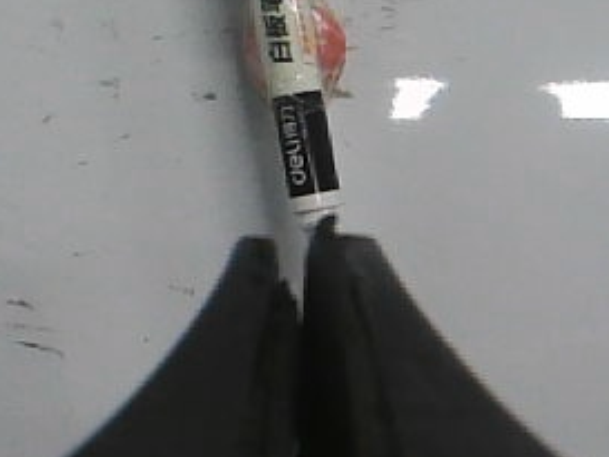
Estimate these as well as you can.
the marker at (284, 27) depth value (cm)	29.4
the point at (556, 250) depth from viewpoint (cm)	32.2
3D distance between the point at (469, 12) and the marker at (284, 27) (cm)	6.1
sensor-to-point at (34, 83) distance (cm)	32.2
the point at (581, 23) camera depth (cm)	31.9
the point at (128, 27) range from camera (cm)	32.1
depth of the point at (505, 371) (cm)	32.4
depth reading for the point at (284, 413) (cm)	9.7
